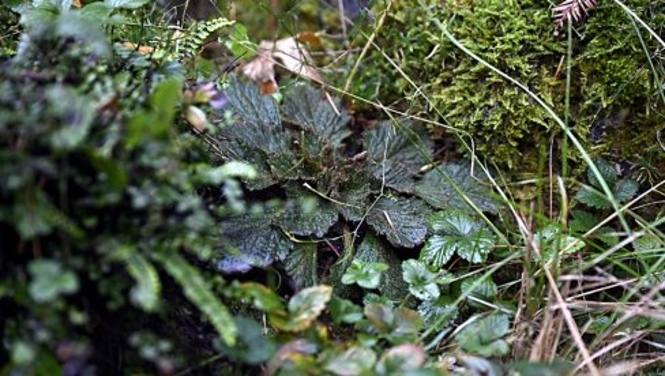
object width the rosette of leaves seen at [318, 176] ... 17.0 centimeters
true distance the dry leaf seen at [286, 60] to the serrated leaf seen at [447, 192] ... 22.2 centimeters
width across the dry leaf seen at [286, 60] ... 6.3 centimeters
the rosette of leaves seen at [318, 176] or the dry leaf seen at [286, 60] farther away ... The dry leaf
